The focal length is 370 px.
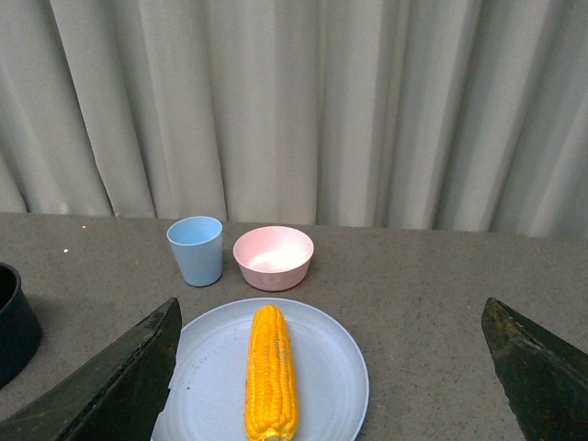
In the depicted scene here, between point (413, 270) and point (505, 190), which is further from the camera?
point (505, 190)

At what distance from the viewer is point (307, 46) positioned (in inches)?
21.79

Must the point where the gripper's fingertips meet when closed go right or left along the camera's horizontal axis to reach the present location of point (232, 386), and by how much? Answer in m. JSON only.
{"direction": "left", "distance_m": 0.074}

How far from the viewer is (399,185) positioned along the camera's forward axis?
2.253 feet

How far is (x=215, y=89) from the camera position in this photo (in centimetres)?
60.2

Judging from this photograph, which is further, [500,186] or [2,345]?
[500,186]

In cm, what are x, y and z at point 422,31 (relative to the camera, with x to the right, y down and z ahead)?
(19.4, -29.3, 55.0)

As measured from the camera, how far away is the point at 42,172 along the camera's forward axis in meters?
0.70

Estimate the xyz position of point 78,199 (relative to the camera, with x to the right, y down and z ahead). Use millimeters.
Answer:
(-427, -50, 719)

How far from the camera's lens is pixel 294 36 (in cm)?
53.7

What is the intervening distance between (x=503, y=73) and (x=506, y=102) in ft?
0.14

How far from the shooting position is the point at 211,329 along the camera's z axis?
0.45m

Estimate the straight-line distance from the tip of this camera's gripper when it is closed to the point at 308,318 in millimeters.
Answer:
373

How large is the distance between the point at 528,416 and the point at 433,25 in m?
0.59

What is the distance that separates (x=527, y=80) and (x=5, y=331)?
29.87 inches

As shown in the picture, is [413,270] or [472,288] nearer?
[472,288]

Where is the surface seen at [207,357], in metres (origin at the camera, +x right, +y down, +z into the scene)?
(-0.101, 0.155, 0.424)

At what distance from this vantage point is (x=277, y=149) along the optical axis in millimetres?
617

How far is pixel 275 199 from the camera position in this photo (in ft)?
2.23

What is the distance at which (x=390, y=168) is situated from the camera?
26.72 inches

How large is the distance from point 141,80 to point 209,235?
28.6cm

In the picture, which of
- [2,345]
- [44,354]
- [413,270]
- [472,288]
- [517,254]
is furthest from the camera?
[517,254]

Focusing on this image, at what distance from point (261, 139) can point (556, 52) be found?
18.47 inches

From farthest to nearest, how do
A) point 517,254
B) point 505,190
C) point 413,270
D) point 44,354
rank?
point 505,190 → point 517,254 → point 413,270 → point 44,354

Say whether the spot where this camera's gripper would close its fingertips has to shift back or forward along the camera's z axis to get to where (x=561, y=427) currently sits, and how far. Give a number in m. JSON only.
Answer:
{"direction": "back", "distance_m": 0.027}

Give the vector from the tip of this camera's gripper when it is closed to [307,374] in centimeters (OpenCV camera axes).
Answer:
(0.6, 14.3, 30.3)

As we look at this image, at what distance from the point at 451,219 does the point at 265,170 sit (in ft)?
1.21
